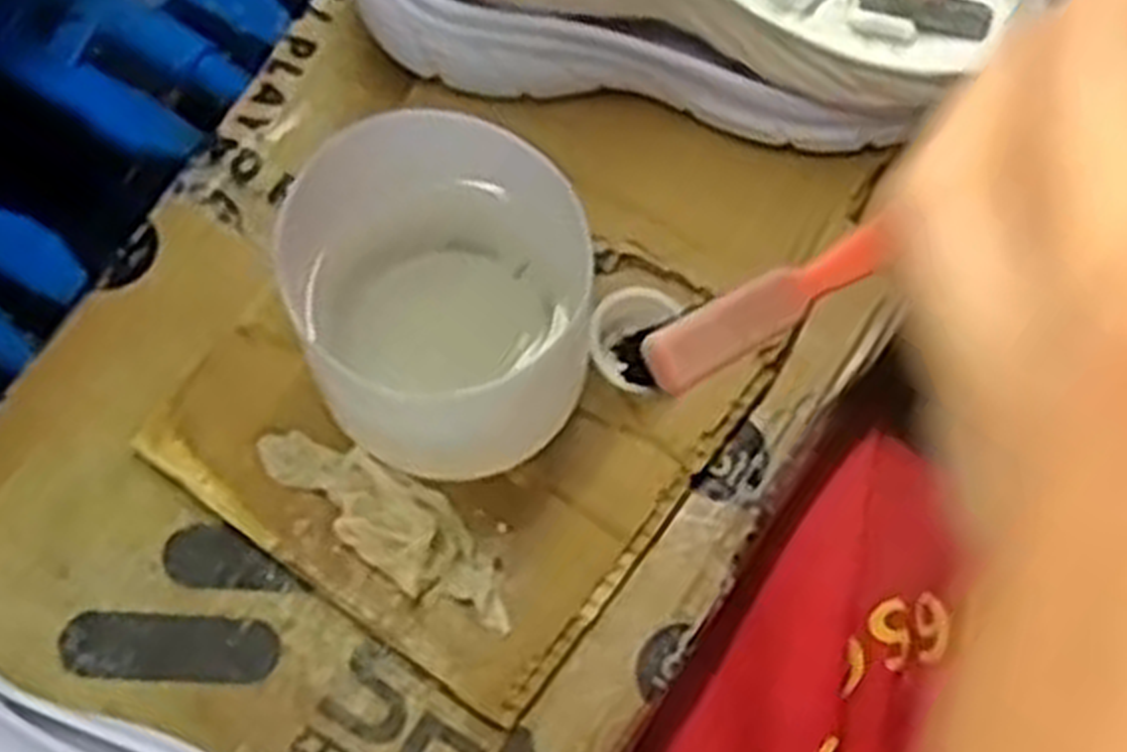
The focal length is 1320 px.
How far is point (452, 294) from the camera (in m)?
0.389
